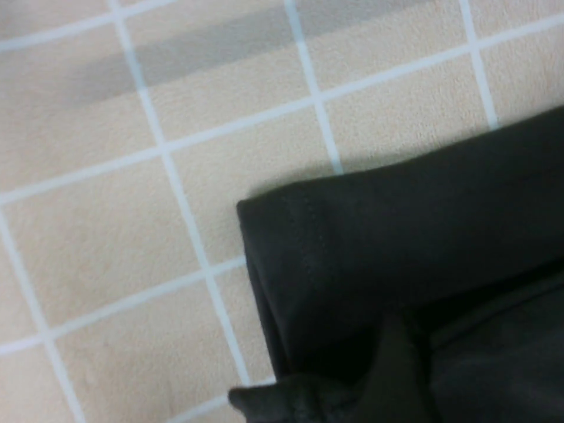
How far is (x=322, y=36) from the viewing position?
14.7 centimetres

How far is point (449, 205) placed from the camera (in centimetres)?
14.9

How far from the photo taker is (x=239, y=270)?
156mm

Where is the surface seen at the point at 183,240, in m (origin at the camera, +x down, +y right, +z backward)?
(0.008, -0.029, -0.156)

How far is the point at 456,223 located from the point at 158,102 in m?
0.091

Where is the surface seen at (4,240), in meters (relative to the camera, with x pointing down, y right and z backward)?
(0.008, -0.080, -0.158)

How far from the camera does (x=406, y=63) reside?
5.80 inches

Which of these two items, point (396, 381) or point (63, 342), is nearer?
point (396, 381)

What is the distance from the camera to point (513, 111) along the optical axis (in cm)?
14.8

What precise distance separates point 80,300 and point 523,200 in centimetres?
13.1

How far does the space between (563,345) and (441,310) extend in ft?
0.123

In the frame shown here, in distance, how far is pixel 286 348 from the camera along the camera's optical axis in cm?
15.4

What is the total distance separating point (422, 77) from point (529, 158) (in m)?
0.037

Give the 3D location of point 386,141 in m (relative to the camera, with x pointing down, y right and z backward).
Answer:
(-0.020, 0.030, -0.150)

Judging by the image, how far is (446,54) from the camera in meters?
0.147

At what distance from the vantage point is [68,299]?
15.9 cm

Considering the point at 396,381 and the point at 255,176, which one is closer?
the point at 396,381

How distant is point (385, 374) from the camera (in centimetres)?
8.6

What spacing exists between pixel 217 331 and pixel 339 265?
42mm

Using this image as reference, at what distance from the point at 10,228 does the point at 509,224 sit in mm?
144
